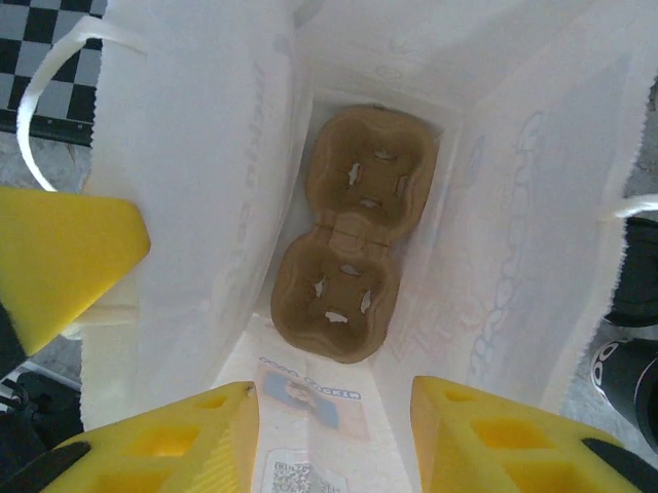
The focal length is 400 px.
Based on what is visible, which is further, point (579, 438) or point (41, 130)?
point (41, 130)

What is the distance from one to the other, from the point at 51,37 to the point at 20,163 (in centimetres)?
15.8

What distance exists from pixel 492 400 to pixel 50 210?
0.097 m

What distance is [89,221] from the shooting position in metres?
0.090

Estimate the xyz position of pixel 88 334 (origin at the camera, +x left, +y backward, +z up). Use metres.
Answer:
(0.067, -0.110, -0.024)

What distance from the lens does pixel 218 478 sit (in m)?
0.064

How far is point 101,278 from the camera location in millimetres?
90

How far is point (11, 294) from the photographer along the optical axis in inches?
2.92

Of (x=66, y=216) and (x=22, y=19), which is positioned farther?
(x=22, y=19)

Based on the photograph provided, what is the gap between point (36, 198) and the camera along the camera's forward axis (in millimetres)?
80

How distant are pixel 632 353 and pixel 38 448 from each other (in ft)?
1.696

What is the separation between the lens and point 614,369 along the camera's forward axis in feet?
1.063

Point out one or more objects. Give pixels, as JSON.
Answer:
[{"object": "brown two-cup carrier", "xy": [355, 231]}, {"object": "bag", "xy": [514, 205]}]

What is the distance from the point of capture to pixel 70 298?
82mm

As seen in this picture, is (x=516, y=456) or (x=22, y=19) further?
(x=22, y=19)

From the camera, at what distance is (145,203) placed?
107 mm

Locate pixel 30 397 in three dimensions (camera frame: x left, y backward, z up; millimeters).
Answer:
(342, -453, -172)
